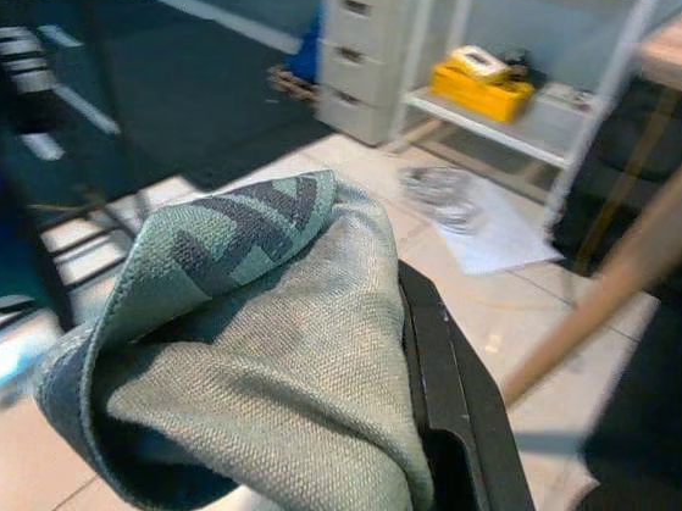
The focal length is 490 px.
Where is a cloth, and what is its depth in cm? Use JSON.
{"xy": [240, 361], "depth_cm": 6.6}
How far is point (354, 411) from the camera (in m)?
0.062
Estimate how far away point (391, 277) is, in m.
0.084
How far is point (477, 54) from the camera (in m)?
1.302
